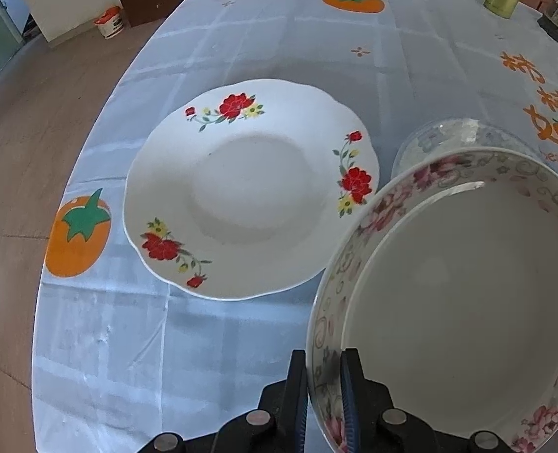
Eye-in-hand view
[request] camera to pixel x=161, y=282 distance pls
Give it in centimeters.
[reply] 20.4
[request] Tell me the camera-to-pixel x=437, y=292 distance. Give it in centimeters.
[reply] 12.5
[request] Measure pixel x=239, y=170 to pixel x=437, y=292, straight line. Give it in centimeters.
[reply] 16.5
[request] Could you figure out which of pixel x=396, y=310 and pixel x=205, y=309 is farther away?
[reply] pixel x=205, y=309
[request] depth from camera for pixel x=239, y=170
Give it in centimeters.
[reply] 23.0
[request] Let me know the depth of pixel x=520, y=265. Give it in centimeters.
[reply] 12.1
